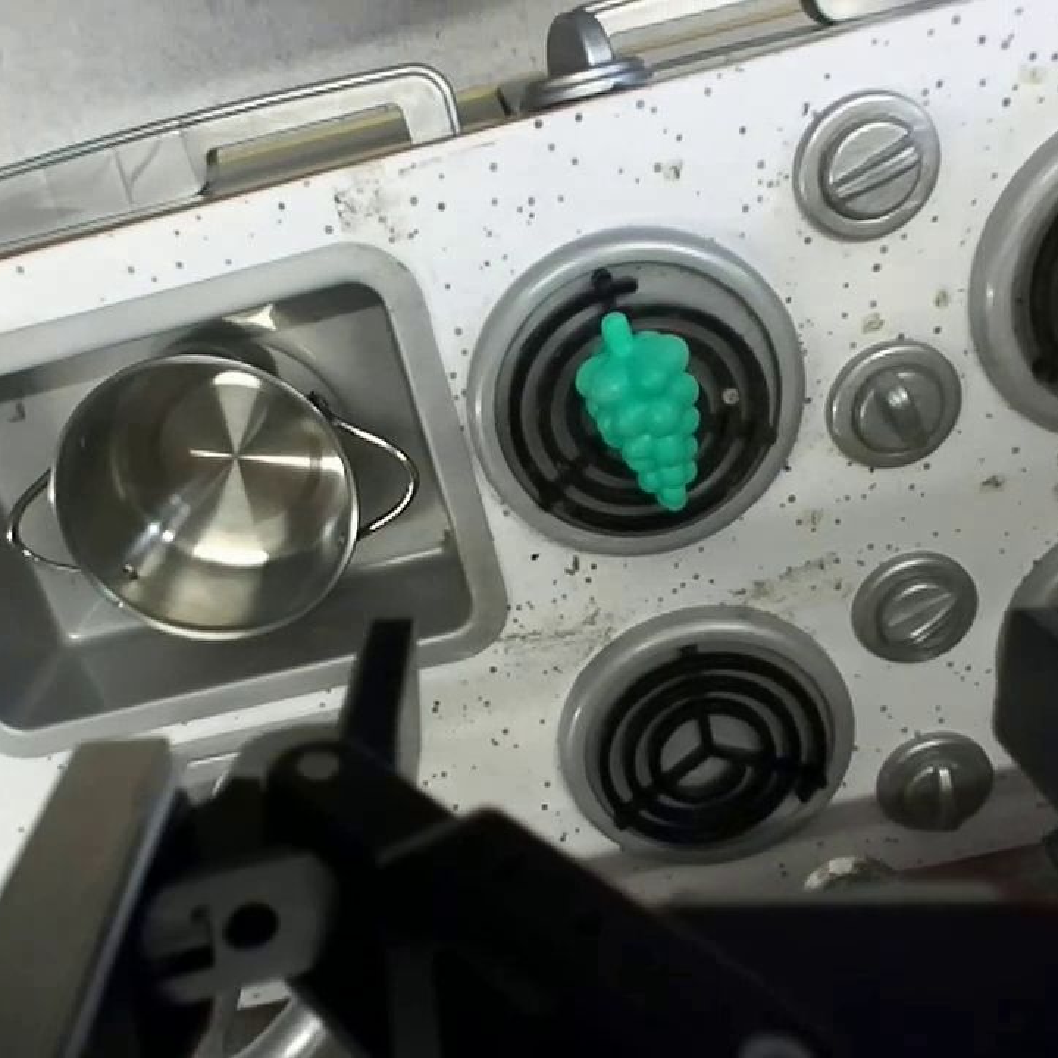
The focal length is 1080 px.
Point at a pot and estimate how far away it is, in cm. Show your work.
Location: (210, 498)
Edge pixels: (73, 414), (340, 577)
Apparent size = sqrt((340 - 73)^2 + (577 - 414)^2) = 313 px
Physical size: about 12.9 cm
Distance = focal length * physical size / apparent size = 1080 * 12.9 / 313 = 44.5 cm
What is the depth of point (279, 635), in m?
0.49
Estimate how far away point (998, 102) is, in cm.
40.2
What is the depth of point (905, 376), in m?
0.43
